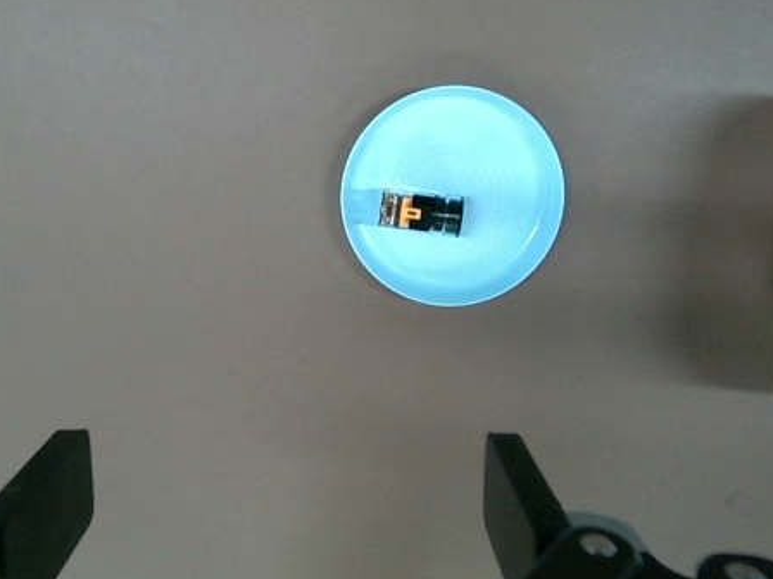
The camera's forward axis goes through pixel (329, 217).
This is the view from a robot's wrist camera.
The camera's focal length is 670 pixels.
Find the displacement vector from the gripper fingertips to the orange switch, in centimetres, with components along the camera axes, x right, y down, z forward.
8.8, -6.8, 37.8
